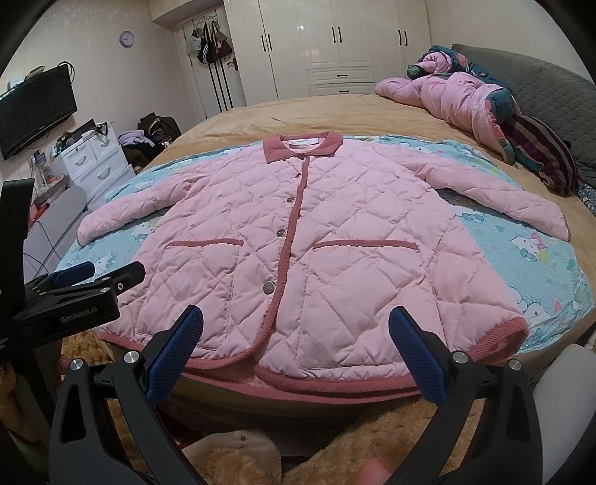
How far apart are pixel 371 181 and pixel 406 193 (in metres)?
0.08

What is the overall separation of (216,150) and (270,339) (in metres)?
0.77

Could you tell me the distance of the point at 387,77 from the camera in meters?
2.06

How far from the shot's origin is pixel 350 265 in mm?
267

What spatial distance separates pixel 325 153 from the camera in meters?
0.55

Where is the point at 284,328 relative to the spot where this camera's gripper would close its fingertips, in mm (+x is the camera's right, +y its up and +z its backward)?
(-13, -50, -100)

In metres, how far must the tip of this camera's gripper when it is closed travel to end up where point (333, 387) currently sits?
0.11

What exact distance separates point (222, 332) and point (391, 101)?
171.0 cm

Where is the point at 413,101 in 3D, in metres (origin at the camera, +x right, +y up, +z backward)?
(0.758, 0.928, -1.118)

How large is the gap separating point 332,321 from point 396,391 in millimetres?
97

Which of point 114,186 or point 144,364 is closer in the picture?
point 144,364

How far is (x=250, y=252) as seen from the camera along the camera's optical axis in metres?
0.32

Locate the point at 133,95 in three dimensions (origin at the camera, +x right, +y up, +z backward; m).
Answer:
(-1.790, 1.658, -1.624)

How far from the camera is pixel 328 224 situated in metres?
0.34

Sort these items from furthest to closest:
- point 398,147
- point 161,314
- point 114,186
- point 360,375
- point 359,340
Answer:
point 114,186 > point 398,147 > point 161,314 > point 359,340 > point 360,375

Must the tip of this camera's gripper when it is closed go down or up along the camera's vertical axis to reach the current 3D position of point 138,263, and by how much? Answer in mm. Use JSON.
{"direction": "up", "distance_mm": 21}

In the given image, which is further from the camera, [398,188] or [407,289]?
[398,188]

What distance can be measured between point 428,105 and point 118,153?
2179 mm

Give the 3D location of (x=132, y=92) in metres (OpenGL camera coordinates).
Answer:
(-1.796, 1.676, -1.588)

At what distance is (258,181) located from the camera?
0.51 m

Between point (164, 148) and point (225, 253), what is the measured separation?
6.485ft

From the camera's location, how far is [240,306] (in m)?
0.26

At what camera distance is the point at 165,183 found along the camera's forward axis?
0.57 meters

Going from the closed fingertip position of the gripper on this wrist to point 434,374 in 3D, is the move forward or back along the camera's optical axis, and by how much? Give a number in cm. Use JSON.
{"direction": "back", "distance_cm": 6.6}

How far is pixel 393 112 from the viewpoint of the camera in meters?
1.00

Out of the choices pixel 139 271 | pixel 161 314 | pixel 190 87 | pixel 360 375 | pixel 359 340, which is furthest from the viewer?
pixel 190 87

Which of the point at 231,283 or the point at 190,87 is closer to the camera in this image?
the point at 231,283
